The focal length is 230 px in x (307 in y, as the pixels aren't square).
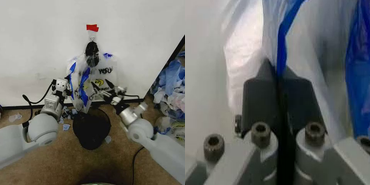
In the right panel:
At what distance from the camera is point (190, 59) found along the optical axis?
0.251 m

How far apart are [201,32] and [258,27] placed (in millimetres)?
65

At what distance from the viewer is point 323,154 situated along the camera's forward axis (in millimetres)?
86

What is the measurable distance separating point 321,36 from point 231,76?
95mm

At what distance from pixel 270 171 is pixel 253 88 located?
1.37 inches

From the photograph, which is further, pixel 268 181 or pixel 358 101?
pixel 358 101

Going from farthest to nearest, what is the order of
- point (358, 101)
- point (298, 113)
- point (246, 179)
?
1. point (358, 101)
2. point (298, 113)
3. point (246, 179)

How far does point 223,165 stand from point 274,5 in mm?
79

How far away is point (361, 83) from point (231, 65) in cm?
12.5

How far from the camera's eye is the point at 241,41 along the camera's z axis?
23.5 centimetres

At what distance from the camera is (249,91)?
11.4 centimetres

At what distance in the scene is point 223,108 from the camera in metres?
0.289

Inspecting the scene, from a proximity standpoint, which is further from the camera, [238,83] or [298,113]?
[238,83]

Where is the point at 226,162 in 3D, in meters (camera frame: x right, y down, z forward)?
(-0.016, 0.017, 0.075)

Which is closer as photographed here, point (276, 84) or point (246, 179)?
point (246, 179)

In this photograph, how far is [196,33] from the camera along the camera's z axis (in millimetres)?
242

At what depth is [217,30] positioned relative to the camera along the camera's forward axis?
9.84 inches

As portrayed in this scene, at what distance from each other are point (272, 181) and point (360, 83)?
0.380ft

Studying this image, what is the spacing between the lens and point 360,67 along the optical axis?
7.39 inches

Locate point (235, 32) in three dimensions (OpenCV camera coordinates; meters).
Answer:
(-0.044, -0.047, 0.238)

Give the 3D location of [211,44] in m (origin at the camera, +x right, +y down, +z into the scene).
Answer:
(-0.075, -0.040, 0.253)

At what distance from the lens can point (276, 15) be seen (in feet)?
0.413

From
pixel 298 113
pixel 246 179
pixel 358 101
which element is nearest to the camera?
pixel 246 179
